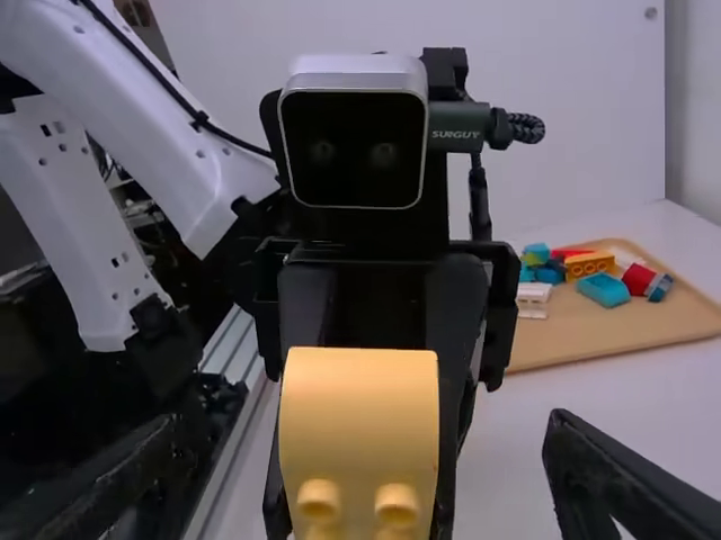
d(the spot at (471,254), the spot at (167,74)) (centimetres)	22.8
more remote of the spot at (634,272) and the spot at (7,169)	spot at (634,272)
the spot at (471,254) or the spot at (515,153) nearer camera	spot at (471,254)
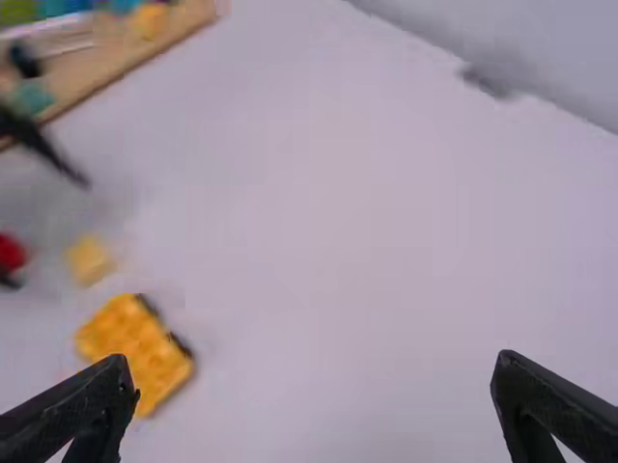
d(the spot at (118,338), the spot at (187,327)) (centimetres)	5.3
more remote of the spot at (118,338) and the spot at (542,149)	spot at (542,149)
the spot at (187,327) or the spot at (575,136) nearer camera	spot at (187,327)
